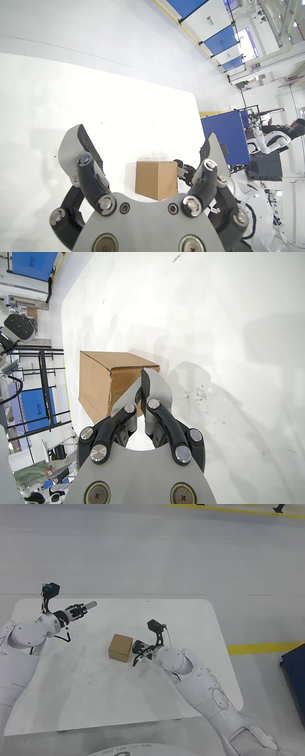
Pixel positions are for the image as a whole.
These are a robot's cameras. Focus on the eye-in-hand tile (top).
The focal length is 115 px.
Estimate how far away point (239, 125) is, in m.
1.254
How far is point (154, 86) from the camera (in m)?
0.435
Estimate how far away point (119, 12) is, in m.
1.302
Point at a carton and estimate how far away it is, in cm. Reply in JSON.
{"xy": [156, 180], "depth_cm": 25.9}
